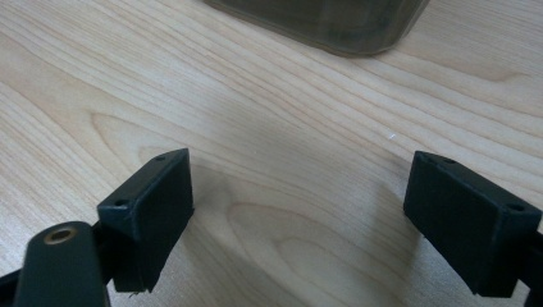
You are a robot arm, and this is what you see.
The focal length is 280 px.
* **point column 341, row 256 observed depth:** 93 millimeters
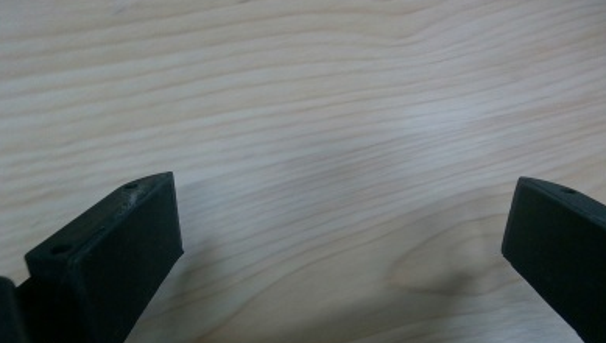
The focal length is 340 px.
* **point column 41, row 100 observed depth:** 131 millimeters
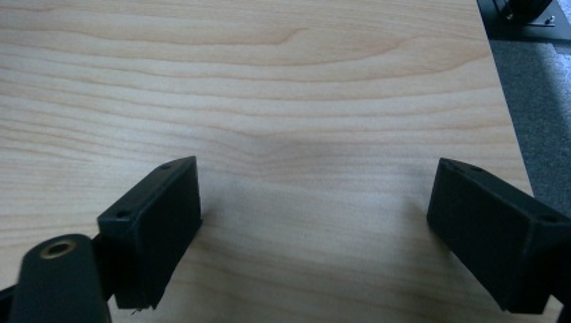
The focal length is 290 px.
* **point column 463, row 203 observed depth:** 75 millimeters
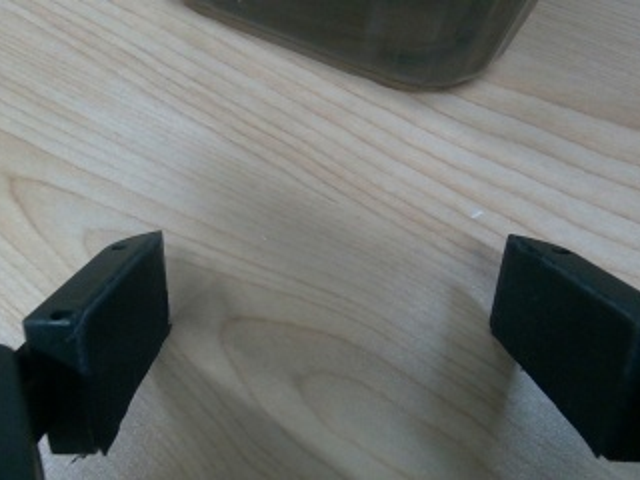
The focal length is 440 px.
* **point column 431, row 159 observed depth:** 128 millimeters
